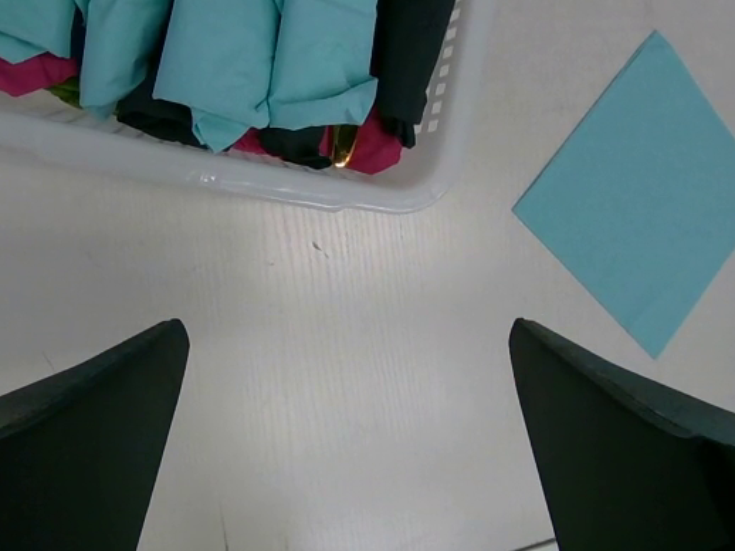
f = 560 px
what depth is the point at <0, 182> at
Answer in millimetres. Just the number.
318

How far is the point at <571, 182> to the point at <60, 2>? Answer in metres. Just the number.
0.367

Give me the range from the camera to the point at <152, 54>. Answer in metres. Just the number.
0.256

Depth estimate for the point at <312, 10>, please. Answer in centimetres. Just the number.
25.4

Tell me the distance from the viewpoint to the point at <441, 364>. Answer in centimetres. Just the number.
42.9

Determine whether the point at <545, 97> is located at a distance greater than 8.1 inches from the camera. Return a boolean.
True

